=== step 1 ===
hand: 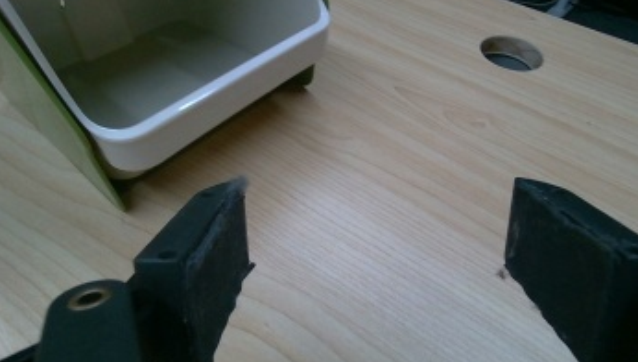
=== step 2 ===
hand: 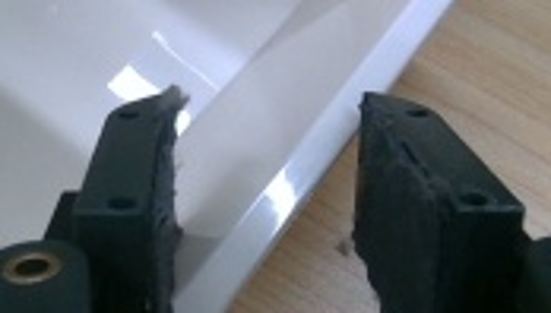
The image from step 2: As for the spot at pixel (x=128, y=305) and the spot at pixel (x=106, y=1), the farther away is the spot at pixel (x=106, y=1).
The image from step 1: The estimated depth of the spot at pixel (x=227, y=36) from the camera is 29.4 centimetres.
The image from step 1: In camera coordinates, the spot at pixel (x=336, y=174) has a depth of 22.9 centimetres.
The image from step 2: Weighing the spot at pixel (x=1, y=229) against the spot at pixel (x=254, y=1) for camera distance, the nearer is the spot at pixel (x=1, y=229).
